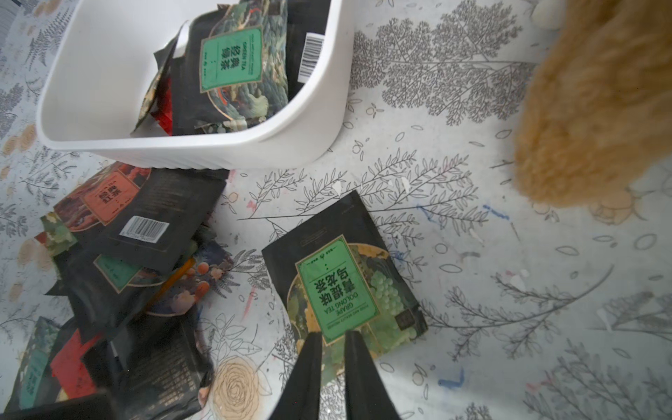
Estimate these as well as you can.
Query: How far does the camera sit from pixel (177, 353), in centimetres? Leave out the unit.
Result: 16.5
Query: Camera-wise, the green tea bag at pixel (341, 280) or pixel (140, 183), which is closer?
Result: green tea bag at pixel (341, 280)
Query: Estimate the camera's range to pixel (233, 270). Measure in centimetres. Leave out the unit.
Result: 17.6
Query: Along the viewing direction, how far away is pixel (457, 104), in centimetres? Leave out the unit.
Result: 15.3
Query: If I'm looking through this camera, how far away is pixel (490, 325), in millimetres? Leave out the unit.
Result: 123
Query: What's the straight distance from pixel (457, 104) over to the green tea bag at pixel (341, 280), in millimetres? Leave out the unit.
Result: 129
